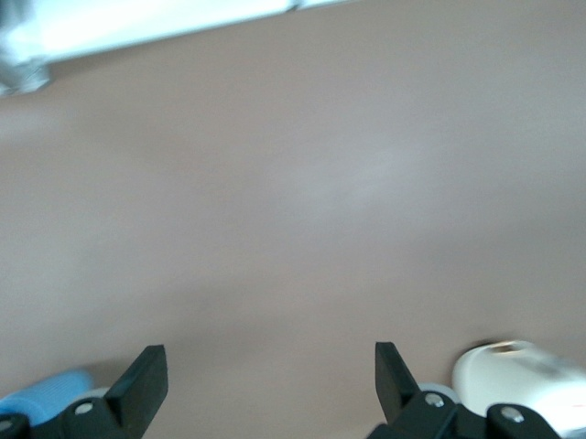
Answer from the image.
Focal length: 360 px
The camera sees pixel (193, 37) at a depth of 56cm.
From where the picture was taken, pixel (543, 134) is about 59cm away.
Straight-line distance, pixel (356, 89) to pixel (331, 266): 29cm.
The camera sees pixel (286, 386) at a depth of 56cm.
